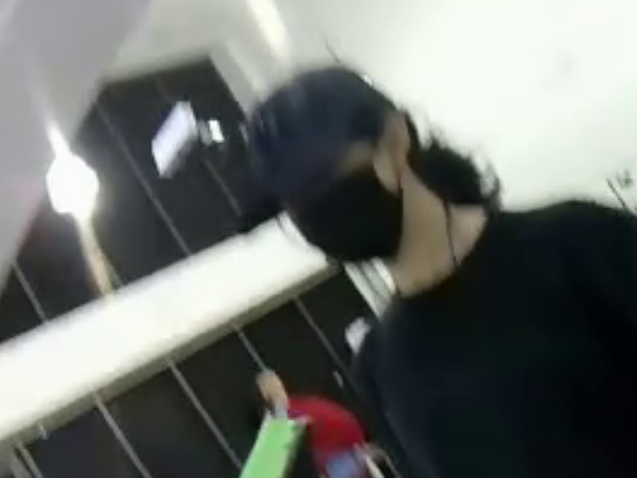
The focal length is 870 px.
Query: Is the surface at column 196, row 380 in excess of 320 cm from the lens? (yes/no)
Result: Yes
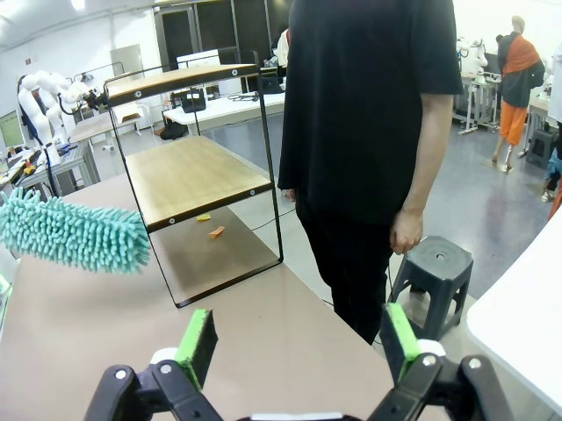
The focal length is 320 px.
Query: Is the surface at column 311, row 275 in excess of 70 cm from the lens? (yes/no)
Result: Yes
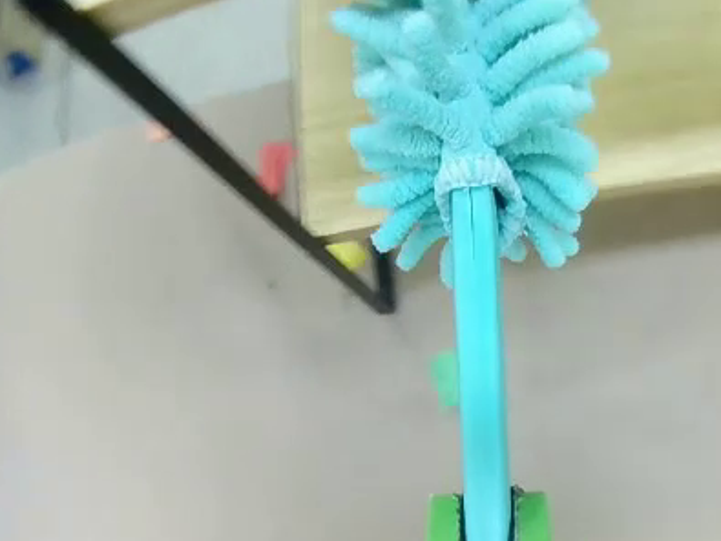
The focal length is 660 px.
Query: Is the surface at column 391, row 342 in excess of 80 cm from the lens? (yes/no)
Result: No
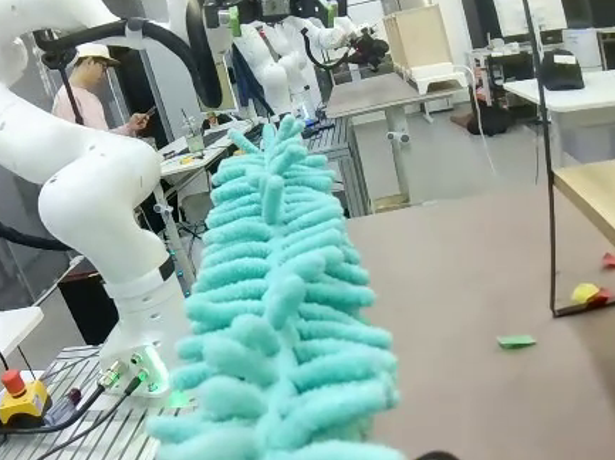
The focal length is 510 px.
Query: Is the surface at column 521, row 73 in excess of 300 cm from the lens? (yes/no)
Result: Yes
